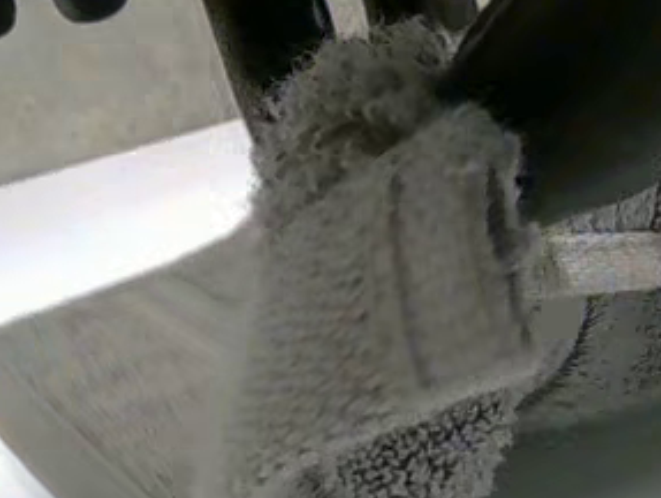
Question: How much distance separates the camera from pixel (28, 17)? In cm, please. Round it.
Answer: 65

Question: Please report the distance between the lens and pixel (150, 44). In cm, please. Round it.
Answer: 70

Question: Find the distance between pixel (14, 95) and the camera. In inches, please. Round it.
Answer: 26

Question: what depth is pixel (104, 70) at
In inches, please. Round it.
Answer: 27

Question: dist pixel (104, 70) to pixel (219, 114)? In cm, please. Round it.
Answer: 10

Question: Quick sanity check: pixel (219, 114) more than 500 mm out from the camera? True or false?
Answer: true

